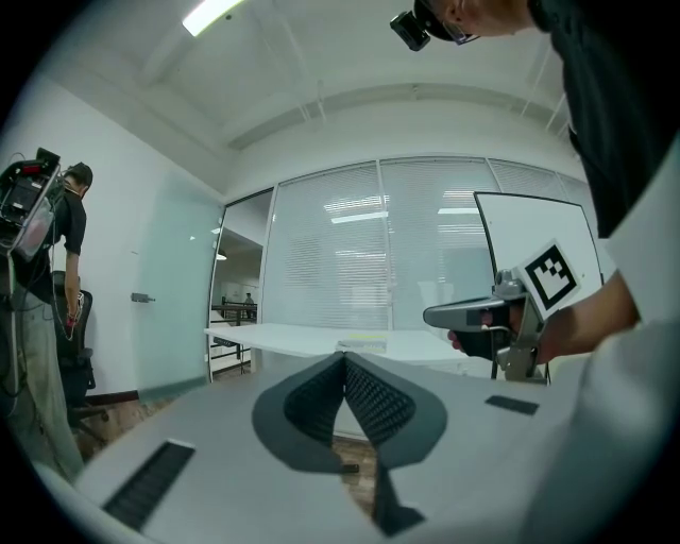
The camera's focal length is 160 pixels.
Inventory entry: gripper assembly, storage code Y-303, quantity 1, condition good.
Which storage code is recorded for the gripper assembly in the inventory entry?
Storage code Y-303.
Estimate depth: the point at (364, 344). Roughly is fine.
About 2ft.
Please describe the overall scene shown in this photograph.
The photograph shows a white-walled office room with glass partitions, blinds and a white table, seen through a wide-angle lens. A person on the right wears a head-mounted device and holds a gripper, while another person carrying equipment on the back stands at the left near a dark chair. The dark jaws of a gripper occupy the foreground.
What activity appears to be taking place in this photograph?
People appear to be operating hand-held grippers and wearable equipment, possibly to record demonstrations.
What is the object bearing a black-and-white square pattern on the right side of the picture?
It is a hand-held gripper device with a square fiducial marker attached to it.
